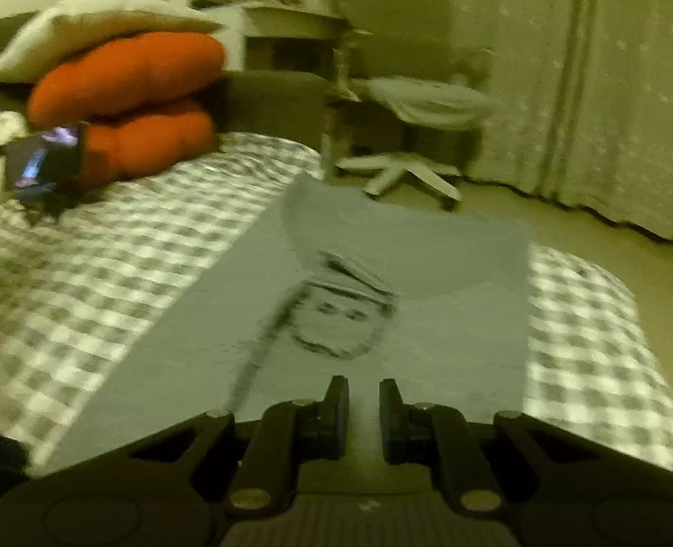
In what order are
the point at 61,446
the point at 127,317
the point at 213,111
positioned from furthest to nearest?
the point at 213,111 > the point at 127,317 > the point at 61,446

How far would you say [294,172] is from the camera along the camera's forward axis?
69.9 centimetres

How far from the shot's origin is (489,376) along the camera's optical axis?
0.741ft

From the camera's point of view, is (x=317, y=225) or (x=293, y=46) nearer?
(x=317, y=225)

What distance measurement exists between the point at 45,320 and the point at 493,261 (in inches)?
16.01

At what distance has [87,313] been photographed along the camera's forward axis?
28.1 centimetres

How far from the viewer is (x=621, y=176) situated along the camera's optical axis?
143.3 cm

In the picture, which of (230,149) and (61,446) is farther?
(230,149)

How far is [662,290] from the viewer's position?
114.1 centimetres

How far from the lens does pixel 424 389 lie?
0.724 feet

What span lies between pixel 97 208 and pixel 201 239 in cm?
20.9

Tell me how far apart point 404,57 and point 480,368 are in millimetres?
1604

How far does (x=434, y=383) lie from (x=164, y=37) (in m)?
0.65

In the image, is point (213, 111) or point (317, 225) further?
point (213, 111)

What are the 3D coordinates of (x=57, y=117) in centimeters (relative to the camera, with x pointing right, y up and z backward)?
(-44.8, 25.1, -47.3)

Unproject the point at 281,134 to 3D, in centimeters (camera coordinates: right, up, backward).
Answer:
(-10.8, 26.8, -72.4)

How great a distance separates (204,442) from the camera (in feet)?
0.23

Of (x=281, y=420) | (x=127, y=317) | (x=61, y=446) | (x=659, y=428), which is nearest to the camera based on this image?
(x=281, y=420)

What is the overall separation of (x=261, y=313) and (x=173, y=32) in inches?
24.73

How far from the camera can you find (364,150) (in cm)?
202.4

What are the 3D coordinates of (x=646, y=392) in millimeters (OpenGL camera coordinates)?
(237, -90, -223)

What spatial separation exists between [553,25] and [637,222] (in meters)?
1.01

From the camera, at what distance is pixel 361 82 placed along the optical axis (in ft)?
4.60
